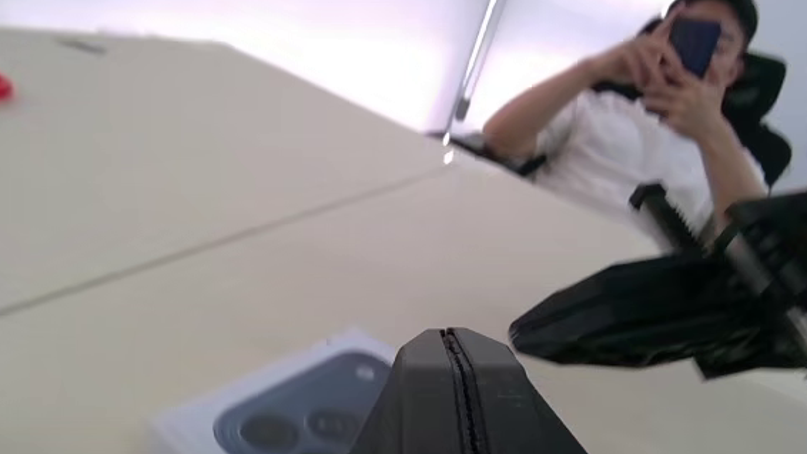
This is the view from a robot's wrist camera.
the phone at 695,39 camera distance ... 86.5 cm
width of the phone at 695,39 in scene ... 7.0 cm
